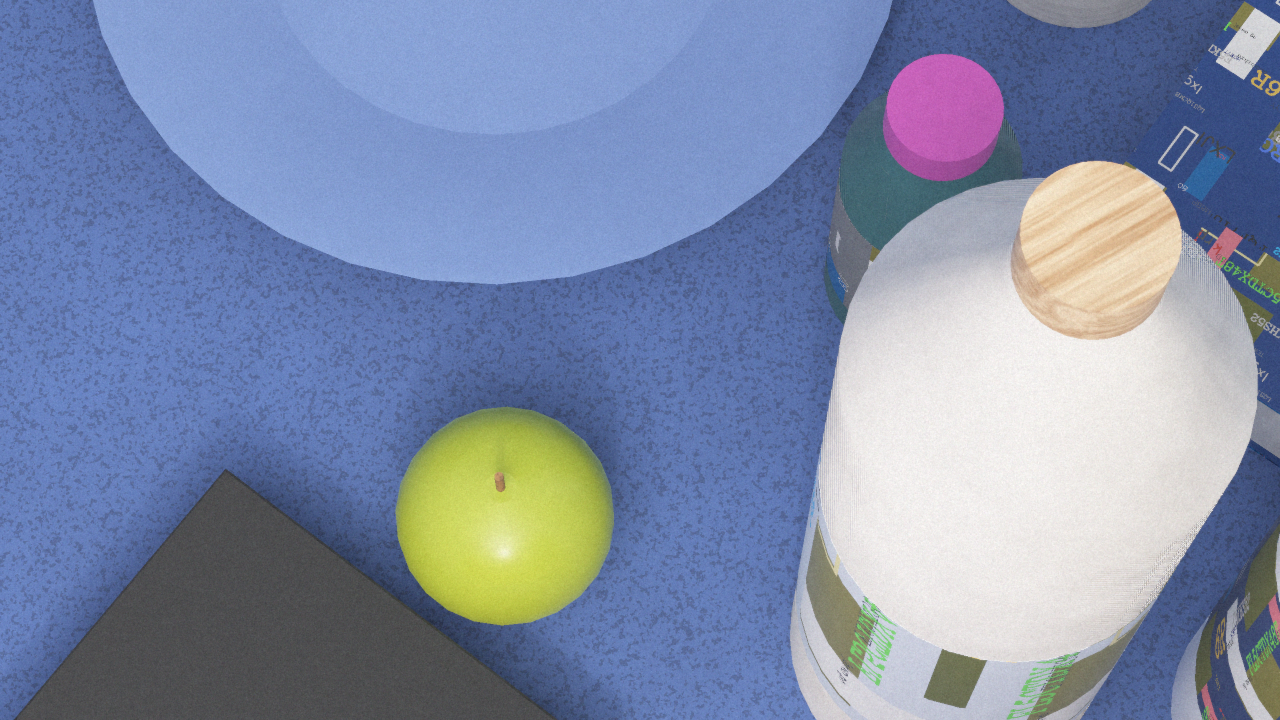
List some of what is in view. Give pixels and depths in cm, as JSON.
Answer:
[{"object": "bottle", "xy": [1016, 450], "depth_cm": 60.3}]

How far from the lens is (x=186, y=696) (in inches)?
32.50

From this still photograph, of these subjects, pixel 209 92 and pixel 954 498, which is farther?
pixel 209 92

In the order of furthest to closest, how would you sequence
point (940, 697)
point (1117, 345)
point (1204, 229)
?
point (1204, 229) > point (940, 697) > point (1117, 345)

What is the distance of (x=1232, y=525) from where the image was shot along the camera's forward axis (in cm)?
86.9

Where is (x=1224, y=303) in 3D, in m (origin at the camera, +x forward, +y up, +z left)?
(0.629, 0.012, -0.121)

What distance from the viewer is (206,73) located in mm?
902

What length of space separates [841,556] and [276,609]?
197 millimetres

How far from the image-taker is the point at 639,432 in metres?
0.88

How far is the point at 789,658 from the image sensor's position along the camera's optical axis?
85.7cm

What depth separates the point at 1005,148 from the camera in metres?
0.80

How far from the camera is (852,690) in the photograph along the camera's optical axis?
30.89 inches

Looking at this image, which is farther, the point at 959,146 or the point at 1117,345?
the point at 959,146

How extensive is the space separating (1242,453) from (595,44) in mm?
334

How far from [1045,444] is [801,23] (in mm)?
330

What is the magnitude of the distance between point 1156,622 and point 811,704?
102 millimetres

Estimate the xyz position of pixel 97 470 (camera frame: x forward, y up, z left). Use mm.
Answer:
(875, -32, 156)

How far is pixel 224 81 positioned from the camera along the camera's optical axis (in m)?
0.90
